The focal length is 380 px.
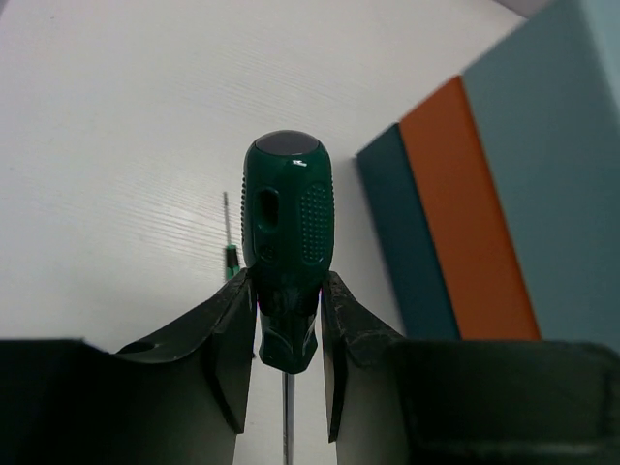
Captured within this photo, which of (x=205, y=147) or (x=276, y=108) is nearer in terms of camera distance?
(x=205, y=147)

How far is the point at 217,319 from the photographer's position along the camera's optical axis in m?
0.093

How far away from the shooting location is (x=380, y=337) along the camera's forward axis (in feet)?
0.266

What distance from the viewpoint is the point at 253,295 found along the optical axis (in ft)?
0.427

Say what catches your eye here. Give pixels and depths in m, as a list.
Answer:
- chest [504, 194]: 0.234 m

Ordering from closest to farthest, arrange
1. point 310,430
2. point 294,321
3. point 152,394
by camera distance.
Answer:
point 152,394 < point 294,321 < point 310,430

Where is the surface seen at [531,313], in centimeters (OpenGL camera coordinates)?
(14.3, -4.8, -23.5)

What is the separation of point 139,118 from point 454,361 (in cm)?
35.6

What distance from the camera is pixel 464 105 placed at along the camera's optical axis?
0.246 meters

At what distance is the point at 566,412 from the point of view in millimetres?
30

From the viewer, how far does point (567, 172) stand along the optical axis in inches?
7.72

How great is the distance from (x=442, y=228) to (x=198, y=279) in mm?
204

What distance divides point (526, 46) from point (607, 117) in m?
0.057

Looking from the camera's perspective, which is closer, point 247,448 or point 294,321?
point 294,321

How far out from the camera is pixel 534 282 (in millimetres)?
228

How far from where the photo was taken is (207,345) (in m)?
0.077

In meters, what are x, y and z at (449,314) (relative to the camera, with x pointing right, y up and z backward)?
(0.119, -0.063, -0.307)

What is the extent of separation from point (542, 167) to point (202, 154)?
0.865 feet
